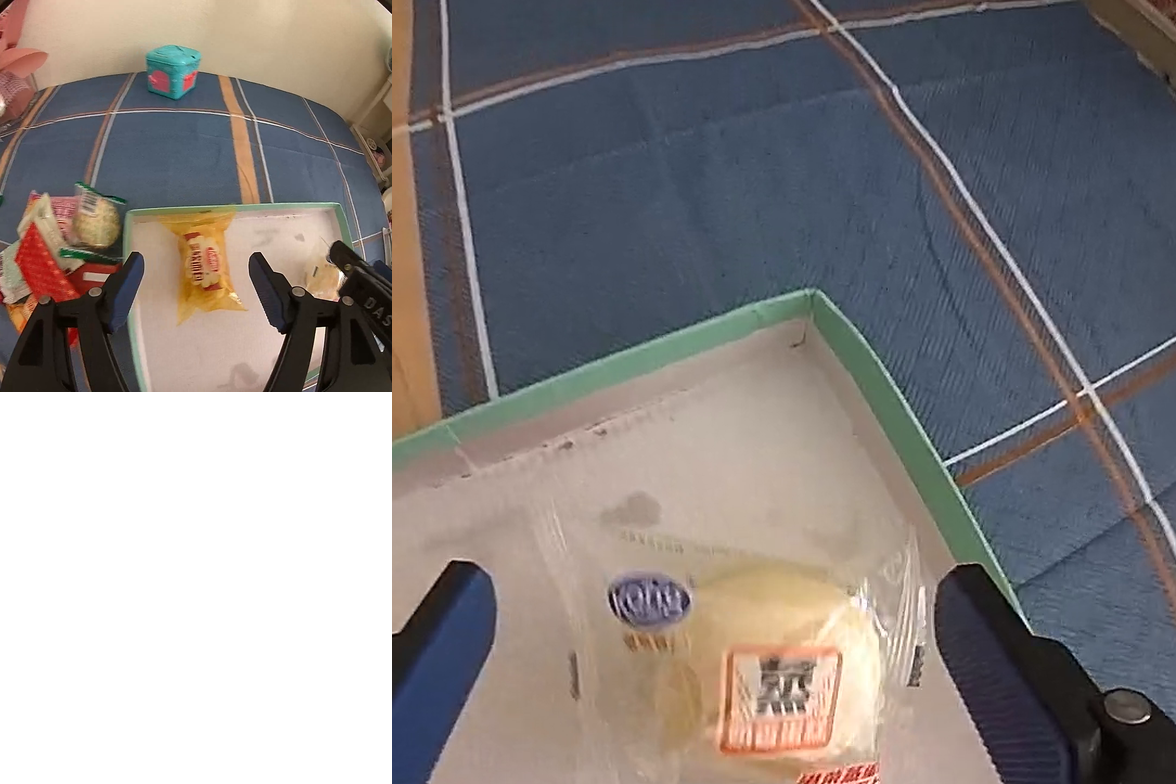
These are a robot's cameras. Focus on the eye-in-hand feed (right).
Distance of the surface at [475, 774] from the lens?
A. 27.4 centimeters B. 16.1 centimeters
B
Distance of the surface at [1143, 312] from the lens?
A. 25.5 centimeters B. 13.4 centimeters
A
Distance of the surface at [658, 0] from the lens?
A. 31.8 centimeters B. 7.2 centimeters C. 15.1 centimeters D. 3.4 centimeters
A
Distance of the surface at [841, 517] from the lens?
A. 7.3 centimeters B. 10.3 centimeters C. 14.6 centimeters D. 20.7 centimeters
D
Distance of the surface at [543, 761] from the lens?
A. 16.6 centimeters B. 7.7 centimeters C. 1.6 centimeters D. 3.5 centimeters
A
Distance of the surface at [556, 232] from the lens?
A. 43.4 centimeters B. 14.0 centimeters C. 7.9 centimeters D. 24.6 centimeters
D
